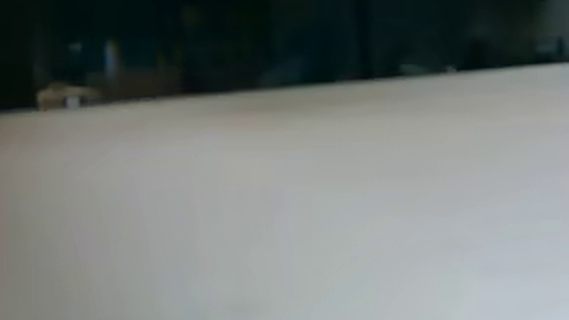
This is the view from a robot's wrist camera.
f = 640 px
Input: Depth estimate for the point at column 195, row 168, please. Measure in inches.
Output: 25.1 inches.
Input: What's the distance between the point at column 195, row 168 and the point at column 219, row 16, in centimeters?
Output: 18.1 centimeters.
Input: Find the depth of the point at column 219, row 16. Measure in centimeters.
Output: 70.4 centimeters.
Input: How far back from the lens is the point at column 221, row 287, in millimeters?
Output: 650 millimeters.
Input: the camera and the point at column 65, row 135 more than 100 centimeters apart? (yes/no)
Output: No.
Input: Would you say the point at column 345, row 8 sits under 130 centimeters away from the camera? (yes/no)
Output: Yes.
